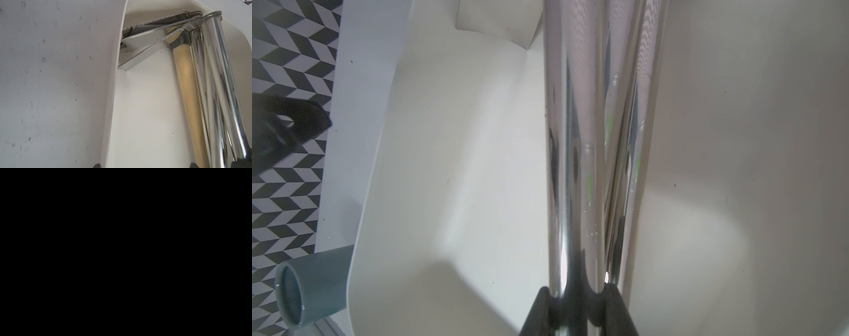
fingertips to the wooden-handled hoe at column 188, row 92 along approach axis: 0.160 m
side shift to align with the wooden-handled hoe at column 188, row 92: 0.104 m right
